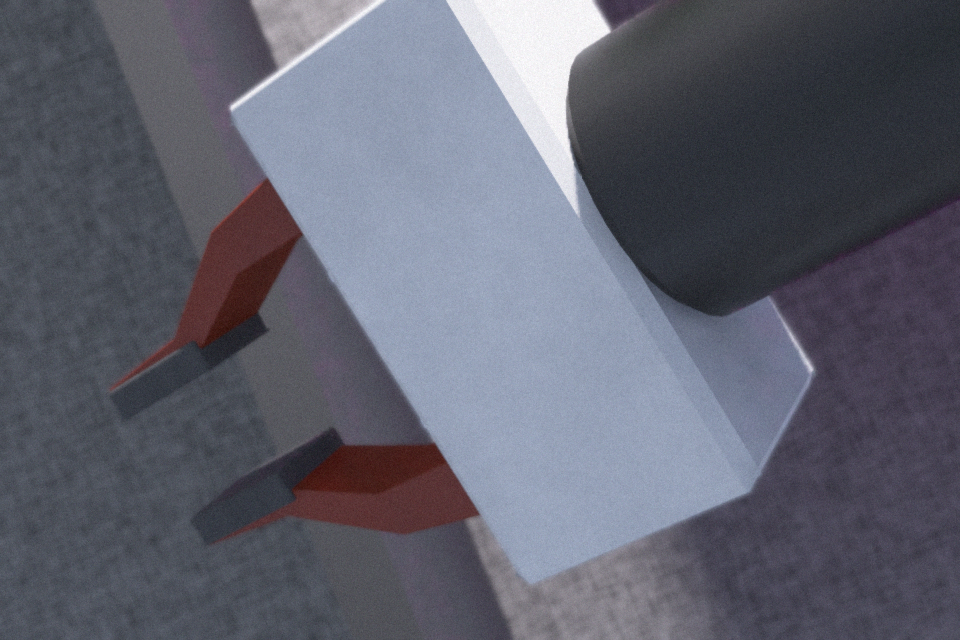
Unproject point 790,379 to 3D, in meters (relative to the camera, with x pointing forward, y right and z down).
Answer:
(0.304, 0.062, 0.012)

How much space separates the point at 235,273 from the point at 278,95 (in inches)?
1.94

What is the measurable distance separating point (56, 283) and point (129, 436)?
0.485 ft

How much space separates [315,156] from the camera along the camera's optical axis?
0.29 meters

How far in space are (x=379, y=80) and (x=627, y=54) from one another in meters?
0.04

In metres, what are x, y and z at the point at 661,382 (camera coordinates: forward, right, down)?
(0.273, 0.032, 0.011)

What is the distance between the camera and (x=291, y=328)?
1.555 feet

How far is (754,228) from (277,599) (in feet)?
3.62

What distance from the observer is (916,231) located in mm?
1333

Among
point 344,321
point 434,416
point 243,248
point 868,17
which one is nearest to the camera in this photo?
point 868,17

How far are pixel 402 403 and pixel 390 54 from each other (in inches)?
29.74

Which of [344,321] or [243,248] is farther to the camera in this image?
[344,321]

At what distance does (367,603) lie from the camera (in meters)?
0.47

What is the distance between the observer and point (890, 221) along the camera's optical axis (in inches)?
10.21

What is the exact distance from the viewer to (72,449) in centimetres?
131.9

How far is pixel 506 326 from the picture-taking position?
0.28m

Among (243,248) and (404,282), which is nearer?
(404,282)

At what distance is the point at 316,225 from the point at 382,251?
0.01 meters

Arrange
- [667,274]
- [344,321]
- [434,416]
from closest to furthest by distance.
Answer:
[667,274] → [434,416] → [344,321]

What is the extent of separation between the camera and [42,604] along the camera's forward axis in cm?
130.9

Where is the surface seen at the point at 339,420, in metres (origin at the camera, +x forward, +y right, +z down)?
(0.488, -0.045, 0.032)

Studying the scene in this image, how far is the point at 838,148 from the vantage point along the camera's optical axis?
0.25m
